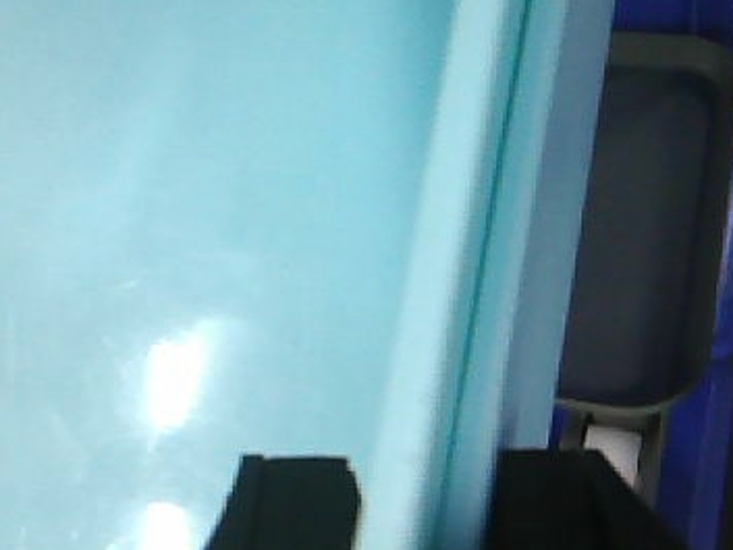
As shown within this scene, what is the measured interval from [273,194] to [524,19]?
0.075 metres

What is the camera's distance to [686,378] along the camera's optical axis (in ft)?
1.383

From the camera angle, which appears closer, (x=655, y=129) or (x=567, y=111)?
(x=567, y=111)

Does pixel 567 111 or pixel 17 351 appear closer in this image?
pixel 567 111

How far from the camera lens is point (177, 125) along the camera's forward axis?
0.630 ft

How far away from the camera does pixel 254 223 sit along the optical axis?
18.5cm

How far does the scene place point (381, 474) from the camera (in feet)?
0.333

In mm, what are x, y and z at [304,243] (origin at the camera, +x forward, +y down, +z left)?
(181, -6, 11)

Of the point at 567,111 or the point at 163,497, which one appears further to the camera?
the point at 163,497

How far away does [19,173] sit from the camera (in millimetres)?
203

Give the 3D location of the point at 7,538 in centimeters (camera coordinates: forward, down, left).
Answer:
(19.2, 4.8, 6.5)

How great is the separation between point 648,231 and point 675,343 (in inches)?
2.13

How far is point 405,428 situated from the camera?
10.4cm

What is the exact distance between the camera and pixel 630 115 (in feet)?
1.602

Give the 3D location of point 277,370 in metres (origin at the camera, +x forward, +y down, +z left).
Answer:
(0.180, 0.017, 0.016)

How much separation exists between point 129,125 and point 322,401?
6.5 centimetres

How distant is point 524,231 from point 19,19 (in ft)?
0.444

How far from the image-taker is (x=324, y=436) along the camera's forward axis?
180 millimetres

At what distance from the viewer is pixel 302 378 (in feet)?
0.588

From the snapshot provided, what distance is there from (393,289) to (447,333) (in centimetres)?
8.8

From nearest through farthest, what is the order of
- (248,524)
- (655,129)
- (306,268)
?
(248,524), (306,268), (655,129)

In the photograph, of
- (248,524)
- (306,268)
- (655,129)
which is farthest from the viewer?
(655,129)

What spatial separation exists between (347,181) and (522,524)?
0.096 m
